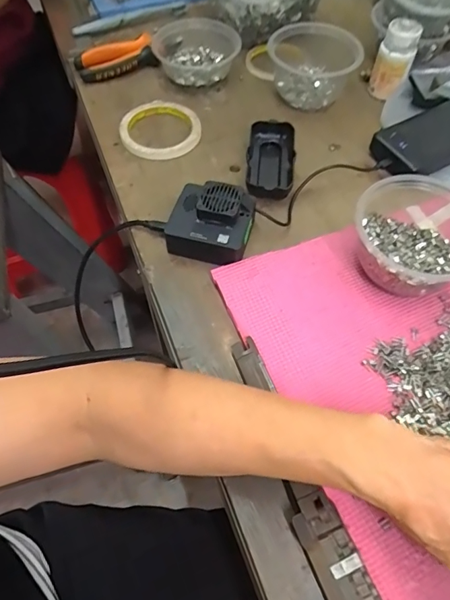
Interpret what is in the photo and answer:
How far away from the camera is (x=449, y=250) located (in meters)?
0.41

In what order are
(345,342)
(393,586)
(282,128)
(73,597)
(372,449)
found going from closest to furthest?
1. (372,449)
2. (393,586)
3. (345,342)
4. (73,597)
5. (282,128)

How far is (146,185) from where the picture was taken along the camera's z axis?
0.49 meters

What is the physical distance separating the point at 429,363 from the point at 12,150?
0.83 meters

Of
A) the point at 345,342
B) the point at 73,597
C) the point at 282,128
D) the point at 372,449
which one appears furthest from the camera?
the point at 282,128

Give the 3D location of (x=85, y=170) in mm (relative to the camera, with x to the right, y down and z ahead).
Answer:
(-352, -325, 1102)

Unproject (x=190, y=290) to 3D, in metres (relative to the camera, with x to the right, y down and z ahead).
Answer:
(-0.033, -0.010, 0.426)

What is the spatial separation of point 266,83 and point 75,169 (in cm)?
67.4

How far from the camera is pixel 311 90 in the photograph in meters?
0.56

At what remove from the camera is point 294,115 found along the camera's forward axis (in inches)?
21.66

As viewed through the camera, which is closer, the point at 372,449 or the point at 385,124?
the point at 372,449

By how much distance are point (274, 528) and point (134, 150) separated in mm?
418

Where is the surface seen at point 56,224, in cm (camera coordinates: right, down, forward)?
(-30.9, -13.7, 80.0)

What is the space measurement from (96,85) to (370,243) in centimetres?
42.2

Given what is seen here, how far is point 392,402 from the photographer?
14.09 inches

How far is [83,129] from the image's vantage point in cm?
90.2

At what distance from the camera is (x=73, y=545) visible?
0.46 meters

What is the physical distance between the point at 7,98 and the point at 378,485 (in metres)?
0.87

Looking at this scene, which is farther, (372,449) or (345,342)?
(345,342)

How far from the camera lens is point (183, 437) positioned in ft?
0.92

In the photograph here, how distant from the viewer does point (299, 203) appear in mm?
483

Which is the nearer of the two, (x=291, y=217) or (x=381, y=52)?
(x=291, y=217)

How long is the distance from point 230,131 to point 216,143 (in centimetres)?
2.4
